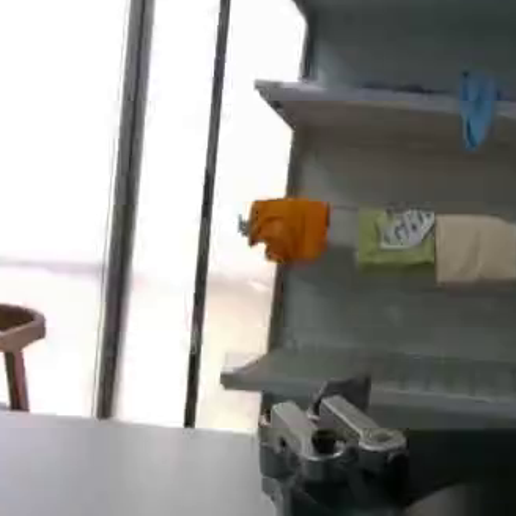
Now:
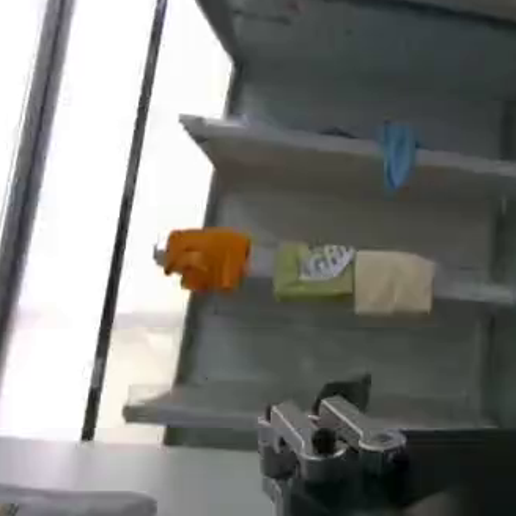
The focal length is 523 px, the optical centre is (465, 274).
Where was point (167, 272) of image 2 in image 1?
[252, 243]
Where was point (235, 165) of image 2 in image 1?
[313, 128]
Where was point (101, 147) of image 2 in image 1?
[190, 116]
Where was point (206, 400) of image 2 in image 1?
[298, 367]
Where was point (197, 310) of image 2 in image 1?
[285, 276]
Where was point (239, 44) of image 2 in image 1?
out of view
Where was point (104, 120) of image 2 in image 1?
[191, 89]
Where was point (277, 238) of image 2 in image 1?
[359, 201]
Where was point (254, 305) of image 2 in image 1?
[339, 271]
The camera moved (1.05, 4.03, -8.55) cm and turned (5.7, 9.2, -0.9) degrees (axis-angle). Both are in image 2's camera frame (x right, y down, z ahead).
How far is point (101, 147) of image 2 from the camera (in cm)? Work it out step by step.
Same point in image 1: (190, 116)
Lens distortion: too large to triangulate
Depth ≈ 179.3 cm
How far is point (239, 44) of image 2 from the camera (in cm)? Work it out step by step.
Same point in image 1: out of view, so can't triangulate
Depth ≈ 161.3 cm
